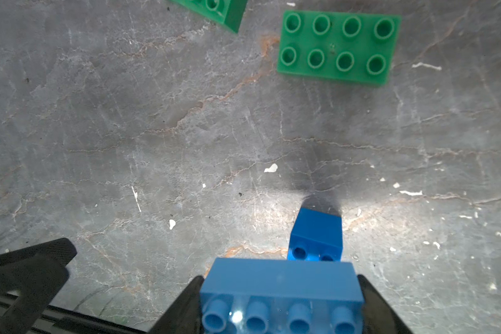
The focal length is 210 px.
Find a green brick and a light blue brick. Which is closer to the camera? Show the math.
Green brick: at (349, 40), depth: about 11.4 cm
Light blue brick: at (276, 306), depth: about 7.8 cm
Depths: 7.8 < 11.4
Closer to the camera: light blue brick
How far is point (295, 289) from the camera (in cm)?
8.0
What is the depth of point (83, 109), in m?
0.203
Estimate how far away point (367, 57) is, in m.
0.114
